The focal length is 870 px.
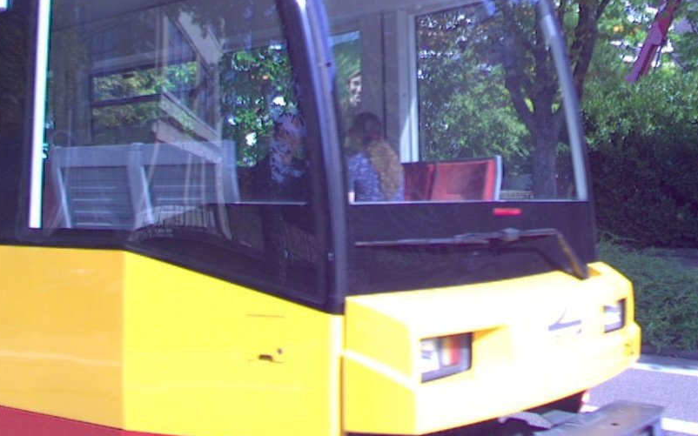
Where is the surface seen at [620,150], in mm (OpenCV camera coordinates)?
(1300, -313, 4049)

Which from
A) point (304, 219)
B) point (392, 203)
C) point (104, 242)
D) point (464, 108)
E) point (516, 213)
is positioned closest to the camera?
point (516, 213)

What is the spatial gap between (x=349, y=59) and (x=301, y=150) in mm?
428

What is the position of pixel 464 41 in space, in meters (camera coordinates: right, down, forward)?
(0.65, -0.97, 4.81)

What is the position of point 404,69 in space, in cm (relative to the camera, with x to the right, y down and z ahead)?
(16, -40, 239)

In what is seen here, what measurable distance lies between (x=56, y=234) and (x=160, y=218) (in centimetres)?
99

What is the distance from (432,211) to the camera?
238cm

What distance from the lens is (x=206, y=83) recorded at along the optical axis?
2.92 metres

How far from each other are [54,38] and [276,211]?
5.23m

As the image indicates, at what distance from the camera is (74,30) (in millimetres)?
7186

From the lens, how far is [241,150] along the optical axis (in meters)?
2.93

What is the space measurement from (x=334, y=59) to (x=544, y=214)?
738 mm

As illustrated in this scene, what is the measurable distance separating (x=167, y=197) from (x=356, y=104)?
0.74 m

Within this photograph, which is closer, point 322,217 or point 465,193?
point 465,193

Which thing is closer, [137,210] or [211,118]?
[211,118]

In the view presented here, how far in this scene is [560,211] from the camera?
2.19 meters

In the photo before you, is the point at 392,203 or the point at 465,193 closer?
the point at 465,193

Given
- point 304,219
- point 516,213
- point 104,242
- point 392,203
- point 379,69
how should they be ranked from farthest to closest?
1. point 104,242
2. point 304,219
3. point 392,203
4. point 379,69
5. point 516,213

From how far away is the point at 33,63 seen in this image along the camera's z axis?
314 inches

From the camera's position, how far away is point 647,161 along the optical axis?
389cm

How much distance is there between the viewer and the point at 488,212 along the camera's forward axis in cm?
228

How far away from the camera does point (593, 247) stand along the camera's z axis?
13.2ft

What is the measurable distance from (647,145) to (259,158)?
76.8 inches
